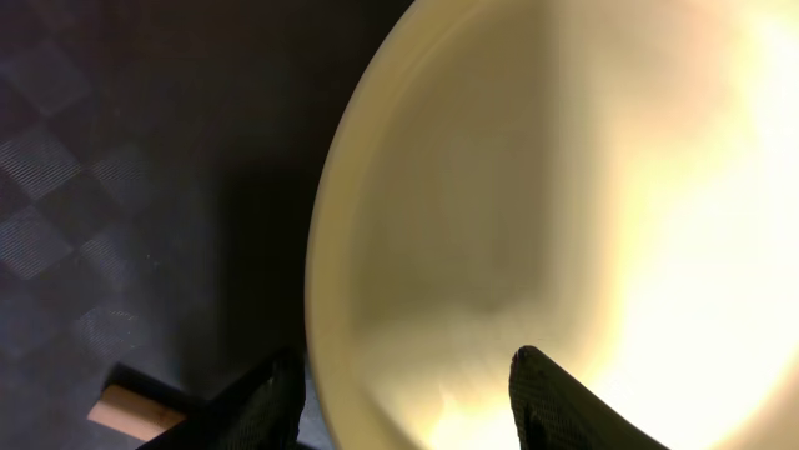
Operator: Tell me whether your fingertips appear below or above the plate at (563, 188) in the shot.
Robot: Below
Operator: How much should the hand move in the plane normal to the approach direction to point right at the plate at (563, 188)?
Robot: Right: 4 cm and up: 3 cm
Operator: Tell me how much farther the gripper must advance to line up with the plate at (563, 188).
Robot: ~3 cm
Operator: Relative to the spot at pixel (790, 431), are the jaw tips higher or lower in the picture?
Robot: Higher
